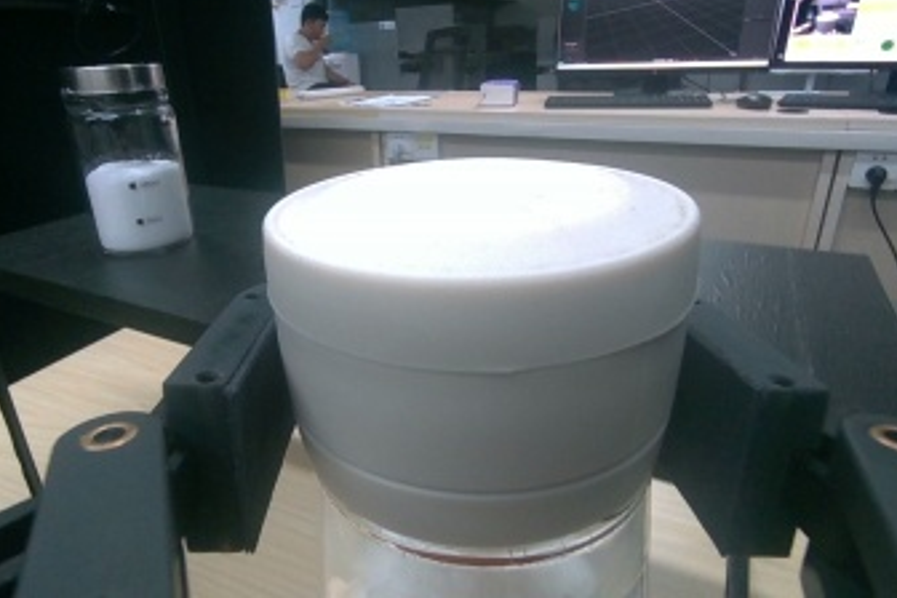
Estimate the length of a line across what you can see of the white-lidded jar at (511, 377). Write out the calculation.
Physical span ≈ 4.9 cm
Opposite edges: (289, 377), (676, 377)
Span in pixels = 676 − 289 = 387 px
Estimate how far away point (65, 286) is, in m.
0.29
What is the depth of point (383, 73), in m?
3.94
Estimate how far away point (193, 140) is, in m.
1.53
